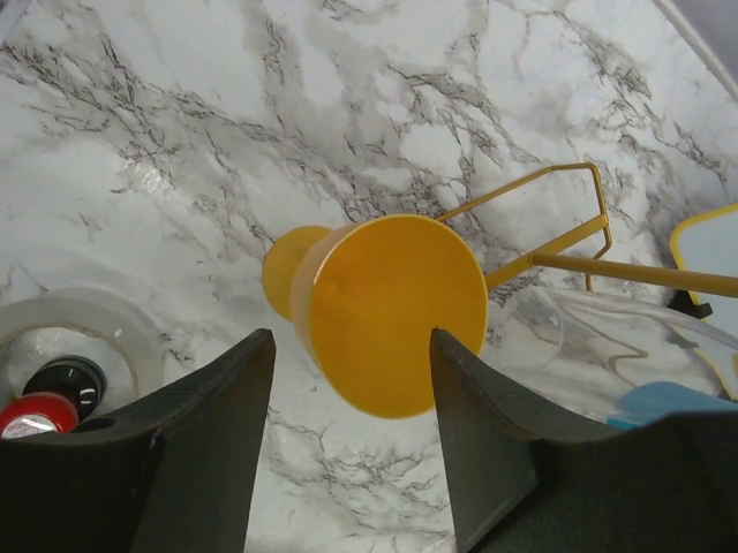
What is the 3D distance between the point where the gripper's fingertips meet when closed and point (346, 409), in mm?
228

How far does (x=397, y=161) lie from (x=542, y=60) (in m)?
0.166

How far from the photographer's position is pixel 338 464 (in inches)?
14.32

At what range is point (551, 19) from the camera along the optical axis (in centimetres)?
38.8

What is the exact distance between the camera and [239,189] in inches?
12.36

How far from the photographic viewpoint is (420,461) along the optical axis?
39.0 cm

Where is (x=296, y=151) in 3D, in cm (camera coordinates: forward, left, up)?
(32.5, 5.5, 9.4)

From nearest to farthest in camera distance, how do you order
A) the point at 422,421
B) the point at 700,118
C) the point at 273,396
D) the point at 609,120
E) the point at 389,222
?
the point at 389,222, the point at 273,396, the point at 422,421, the point at 609,120, the point at 700,118

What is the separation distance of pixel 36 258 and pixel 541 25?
42.3 cm

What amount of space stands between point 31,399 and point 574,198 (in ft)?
1.412

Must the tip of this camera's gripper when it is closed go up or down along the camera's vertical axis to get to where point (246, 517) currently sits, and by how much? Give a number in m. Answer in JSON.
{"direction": "down", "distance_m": 0.041}

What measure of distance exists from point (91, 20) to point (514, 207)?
334 mm

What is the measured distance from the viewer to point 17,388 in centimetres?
28.1

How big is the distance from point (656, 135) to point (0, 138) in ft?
1.765

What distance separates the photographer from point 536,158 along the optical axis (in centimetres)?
39.8

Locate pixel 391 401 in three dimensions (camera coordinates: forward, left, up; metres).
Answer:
(0.196, -0.008, -0.052)

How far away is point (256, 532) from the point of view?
34.6 centimetres

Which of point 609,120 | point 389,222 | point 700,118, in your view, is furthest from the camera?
point 700,118

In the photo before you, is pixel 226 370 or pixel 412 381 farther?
pixel 412 381

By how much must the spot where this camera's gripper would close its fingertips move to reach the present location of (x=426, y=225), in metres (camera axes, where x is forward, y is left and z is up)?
(0.040, -0.029, 0.043)

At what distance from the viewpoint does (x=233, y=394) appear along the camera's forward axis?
104 millimetres

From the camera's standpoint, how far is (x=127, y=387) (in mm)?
299

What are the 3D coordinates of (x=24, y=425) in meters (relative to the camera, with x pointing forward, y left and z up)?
(0.220, 0.171, -0.071)

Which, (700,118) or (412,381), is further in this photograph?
(700,118)

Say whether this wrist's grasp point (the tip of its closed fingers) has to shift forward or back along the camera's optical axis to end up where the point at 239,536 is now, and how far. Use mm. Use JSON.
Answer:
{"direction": "back", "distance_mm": 40}

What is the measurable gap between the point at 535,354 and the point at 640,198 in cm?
19.1
